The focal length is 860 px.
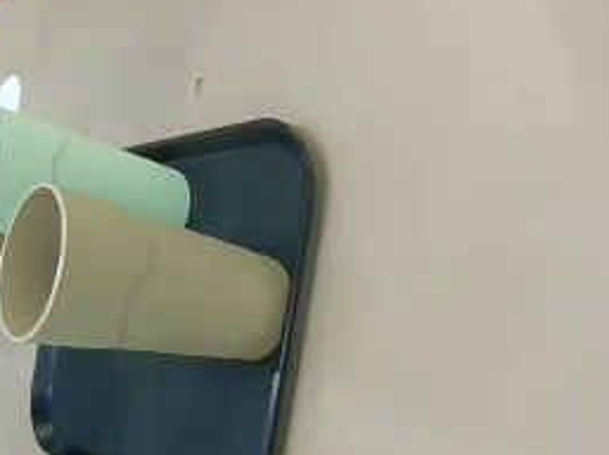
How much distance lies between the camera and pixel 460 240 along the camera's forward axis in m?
0.434

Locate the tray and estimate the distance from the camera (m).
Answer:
[188,420], 0.567 m

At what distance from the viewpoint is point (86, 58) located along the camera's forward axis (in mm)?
829

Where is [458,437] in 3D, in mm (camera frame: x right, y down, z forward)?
(77, 98, 404)

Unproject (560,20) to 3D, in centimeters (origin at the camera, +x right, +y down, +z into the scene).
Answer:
(13.0, -10.5, 41.3)

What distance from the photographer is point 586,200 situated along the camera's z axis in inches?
15.06

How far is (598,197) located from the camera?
14.86 inches

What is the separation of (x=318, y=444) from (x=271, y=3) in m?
0.312

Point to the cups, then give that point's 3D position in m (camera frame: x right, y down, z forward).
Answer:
[138, 290], at (-0.085, 0.032, 0.435)

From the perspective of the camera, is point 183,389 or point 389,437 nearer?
point 389,437

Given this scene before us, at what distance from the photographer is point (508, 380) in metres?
0.391

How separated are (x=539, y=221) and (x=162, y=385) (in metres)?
0.314

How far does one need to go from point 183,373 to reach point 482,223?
0.843 feet

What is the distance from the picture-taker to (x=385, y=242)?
1.548 feet

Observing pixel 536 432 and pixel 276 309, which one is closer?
pixel 536 432

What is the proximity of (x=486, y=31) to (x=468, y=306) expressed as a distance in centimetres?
14.7

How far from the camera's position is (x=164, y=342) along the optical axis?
46.5 cm

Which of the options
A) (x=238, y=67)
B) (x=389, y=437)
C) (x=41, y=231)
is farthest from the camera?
(x=238, y=67)

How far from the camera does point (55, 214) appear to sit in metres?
0.468
